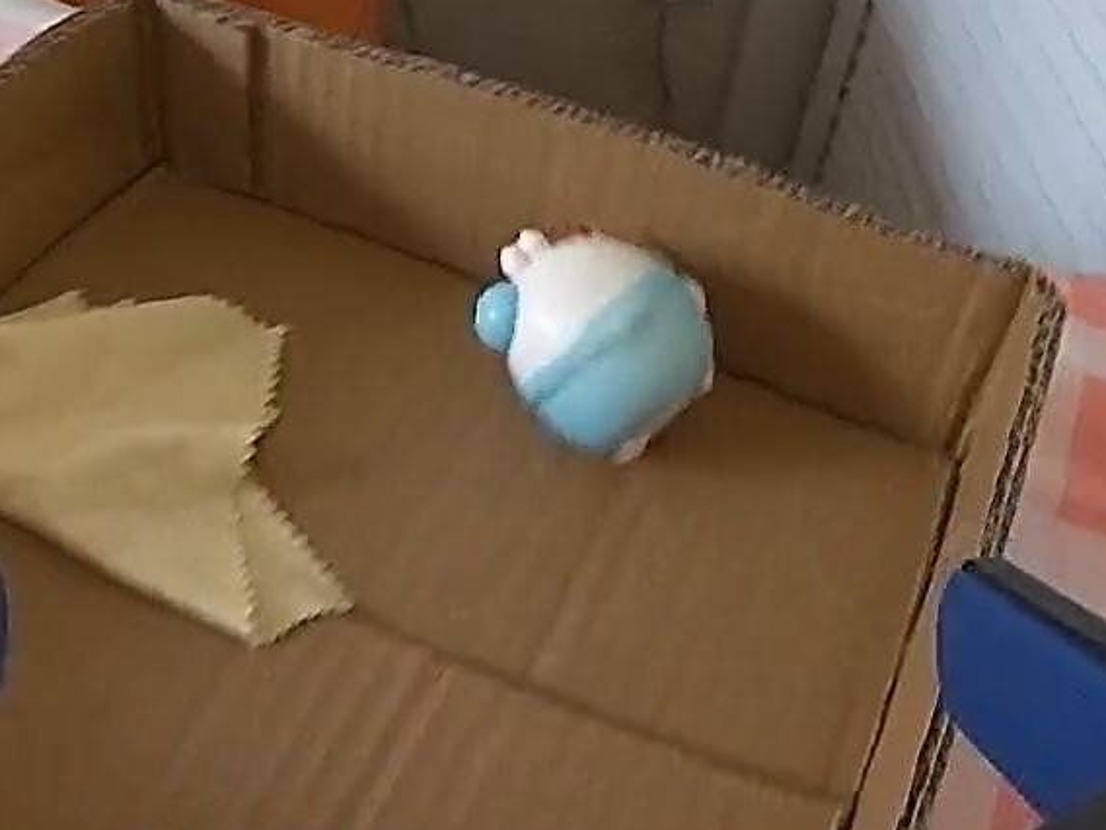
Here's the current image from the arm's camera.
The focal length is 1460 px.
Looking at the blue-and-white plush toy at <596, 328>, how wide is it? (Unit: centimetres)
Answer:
Approx. 5.4cm
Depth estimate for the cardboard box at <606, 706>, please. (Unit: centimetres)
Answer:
Approx. 28.7cm
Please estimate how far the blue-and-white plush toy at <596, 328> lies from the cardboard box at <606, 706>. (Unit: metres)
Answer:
Approx. 0.084m
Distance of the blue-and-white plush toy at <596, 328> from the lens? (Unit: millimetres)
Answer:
Approx. 322mm
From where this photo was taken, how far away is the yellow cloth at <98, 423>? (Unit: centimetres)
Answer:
Approx. 31.0cm
